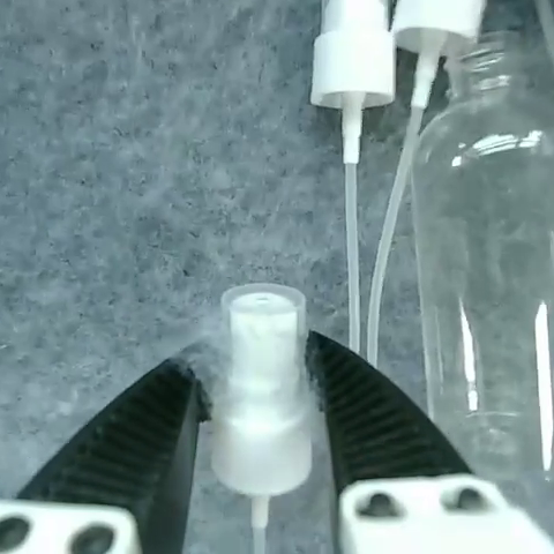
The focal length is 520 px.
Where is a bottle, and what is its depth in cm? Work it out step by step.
Position in the image: (503, 201)
Edge pixels: (494, 33), (522, 475)
Apparent size = √((522 − 494)² + (475 − 33)²) = 443 px
Actual size ≈ 13.7 cm
Distance from the camera = focal length × actual size ÷ apparent size = 520 × 13.7 ÷ 443 = 16.1 cm
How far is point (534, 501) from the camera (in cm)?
17.1
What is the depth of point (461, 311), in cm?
16.3
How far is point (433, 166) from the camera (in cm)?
15.6
